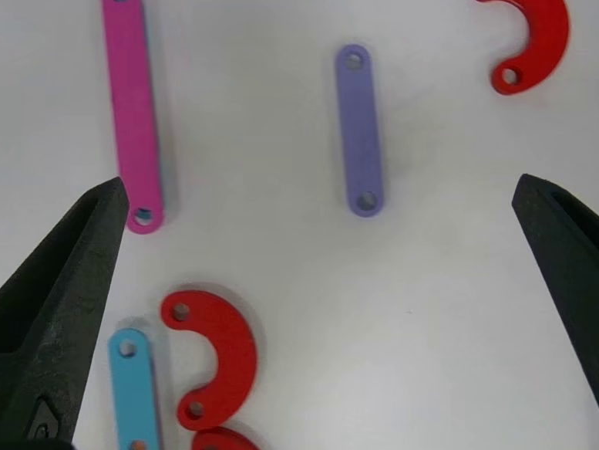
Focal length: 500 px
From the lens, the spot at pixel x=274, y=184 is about 25.9 centimetres away.
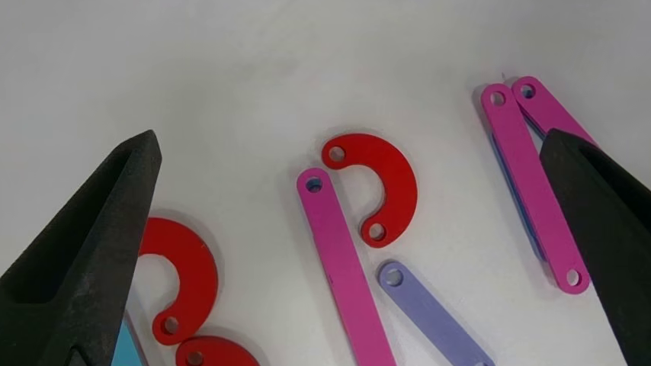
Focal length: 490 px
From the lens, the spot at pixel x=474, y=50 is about 30.9 centimetres away.
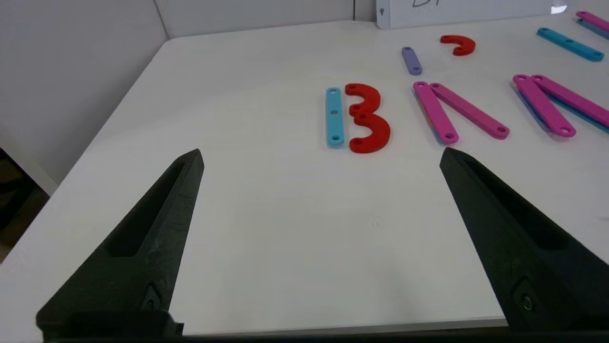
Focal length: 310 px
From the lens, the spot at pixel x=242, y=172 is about 33.6 centimetres away.
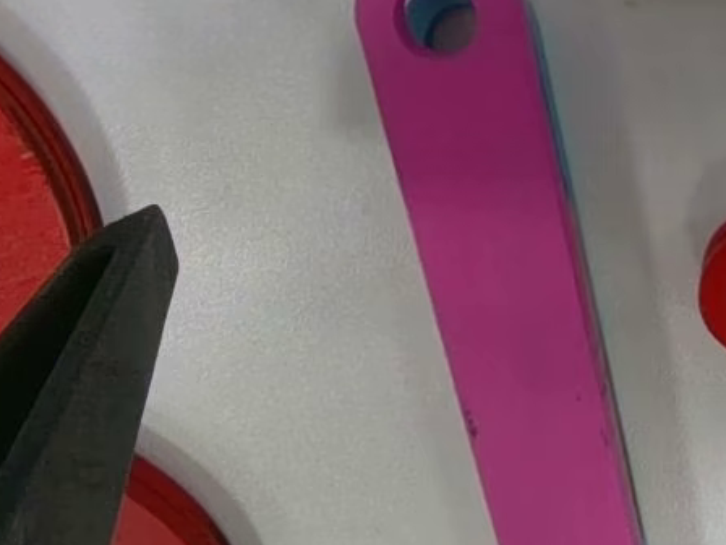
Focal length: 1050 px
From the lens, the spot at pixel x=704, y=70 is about 12.4 centimetres away.
